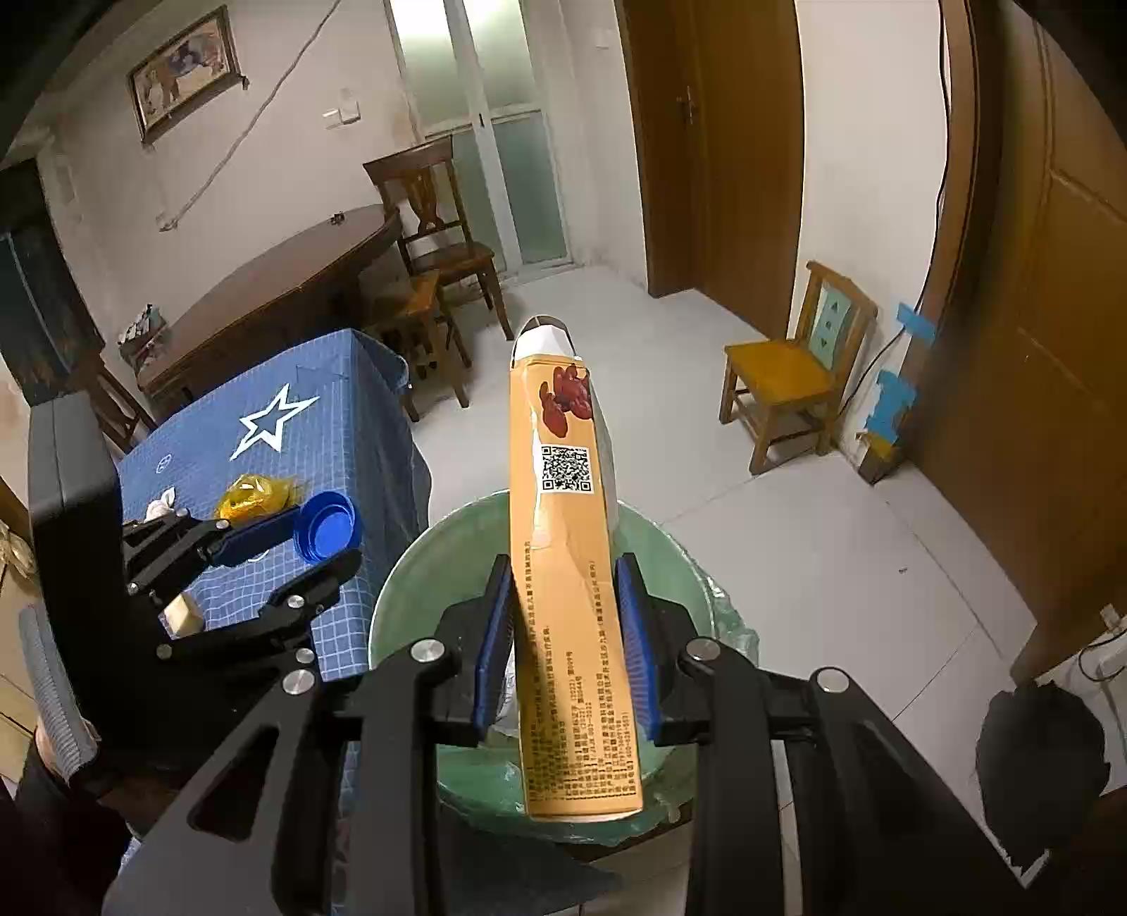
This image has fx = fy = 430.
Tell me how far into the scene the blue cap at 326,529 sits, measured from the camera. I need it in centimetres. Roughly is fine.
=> 19cm
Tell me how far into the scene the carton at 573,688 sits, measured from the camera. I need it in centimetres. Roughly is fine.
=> 10cm
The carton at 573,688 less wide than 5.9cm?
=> yes
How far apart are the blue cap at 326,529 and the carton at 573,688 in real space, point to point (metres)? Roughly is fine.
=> 0.16m
